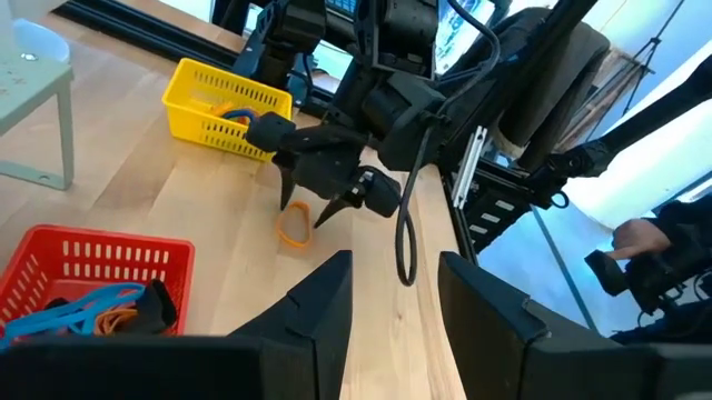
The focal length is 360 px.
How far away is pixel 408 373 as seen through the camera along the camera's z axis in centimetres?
38.8

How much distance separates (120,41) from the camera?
0.539m

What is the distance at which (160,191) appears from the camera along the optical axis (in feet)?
1.310

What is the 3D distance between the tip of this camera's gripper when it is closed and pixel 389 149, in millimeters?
218

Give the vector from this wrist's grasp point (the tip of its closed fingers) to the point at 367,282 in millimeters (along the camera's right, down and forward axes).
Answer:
(0, 78, 337)

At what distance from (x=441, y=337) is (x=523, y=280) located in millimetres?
1911

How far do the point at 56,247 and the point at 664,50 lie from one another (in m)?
4.190

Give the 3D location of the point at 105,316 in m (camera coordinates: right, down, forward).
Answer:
(-0.190, 0.084, 0.266)

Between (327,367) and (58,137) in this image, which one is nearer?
(327,367)

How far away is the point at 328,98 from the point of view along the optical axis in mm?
665

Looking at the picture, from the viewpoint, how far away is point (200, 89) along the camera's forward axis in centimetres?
51.3

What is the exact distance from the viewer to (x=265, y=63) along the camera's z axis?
56.5 centimetres

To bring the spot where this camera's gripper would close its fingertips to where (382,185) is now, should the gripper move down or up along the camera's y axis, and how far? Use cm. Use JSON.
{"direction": "up", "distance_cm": 4.1}

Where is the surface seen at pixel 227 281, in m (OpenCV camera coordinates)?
(-0.134, 0.079, 0.365)

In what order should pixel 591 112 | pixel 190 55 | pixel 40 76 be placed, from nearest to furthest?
pixel 40 76, pixel 190 55, pixel 591 112

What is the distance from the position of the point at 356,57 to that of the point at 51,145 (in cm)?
33.5

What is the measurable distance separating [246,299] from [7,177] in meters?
0.251

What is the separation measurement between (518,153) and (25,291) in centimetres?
133.2

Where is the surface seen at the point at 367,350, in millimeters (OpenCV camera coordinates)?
(9, 157, 385)

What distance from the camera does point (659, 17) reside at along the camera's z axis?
2.903m

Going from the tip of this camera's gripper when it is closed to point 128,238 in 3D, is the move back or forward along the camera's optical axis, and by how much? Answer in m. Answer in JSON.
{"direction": "forward", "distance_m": 0.181}

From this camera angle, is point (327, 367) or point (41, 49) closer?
point (327, 367)

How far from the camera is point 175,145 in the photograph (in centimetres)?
45.4

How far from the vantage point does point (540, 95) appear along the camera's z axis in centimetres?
116.0

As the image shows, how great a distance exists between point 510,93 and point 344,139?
387 millimetres

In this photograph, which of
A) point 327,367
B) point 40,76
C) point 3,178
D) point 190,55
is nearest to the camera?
point 327,367

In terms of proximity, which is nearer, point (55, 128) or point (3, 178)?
point (3, 178)
